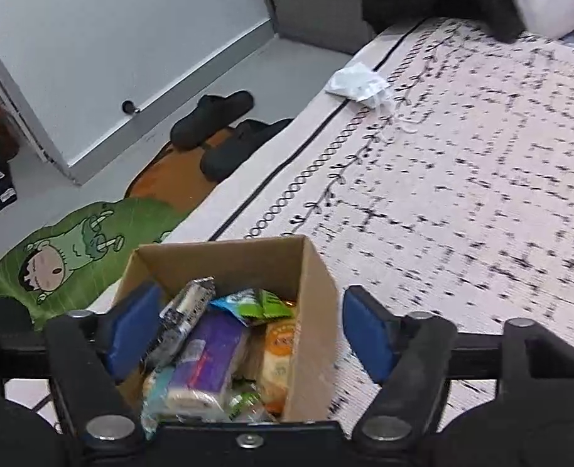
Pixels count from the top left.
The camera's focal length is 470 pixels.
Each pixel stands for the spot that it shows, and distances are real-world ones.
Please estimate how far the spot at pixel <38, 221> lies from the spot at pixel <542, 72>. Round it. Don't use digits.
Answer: One hundred thirty centimetres.
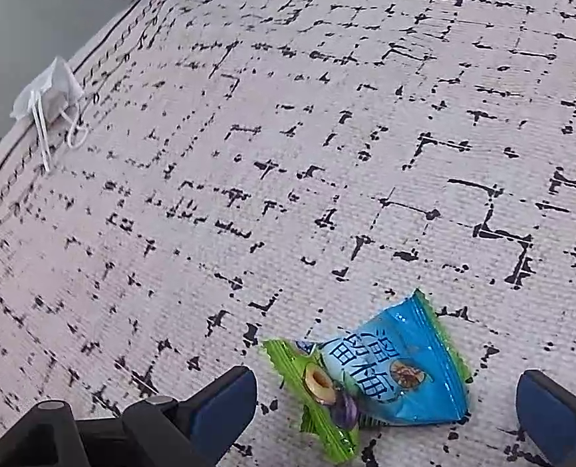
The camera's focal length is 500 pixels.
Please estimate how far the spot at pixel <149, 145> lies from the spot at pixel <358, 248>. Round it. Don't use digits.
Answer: Sixteen centimetres.
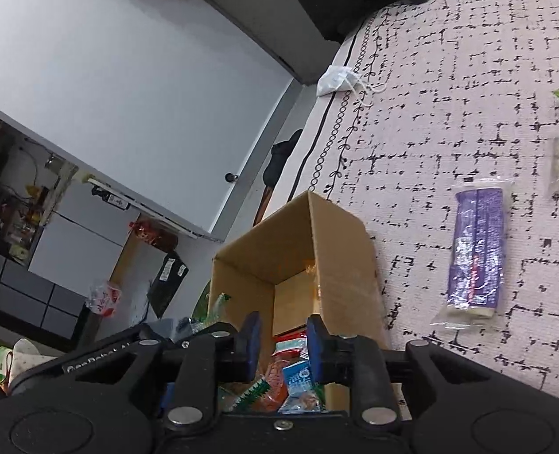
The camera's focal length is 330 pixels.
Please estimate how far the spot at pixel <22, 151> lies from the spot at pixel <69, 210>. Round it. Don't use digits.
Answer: Eighty-two centimetres.
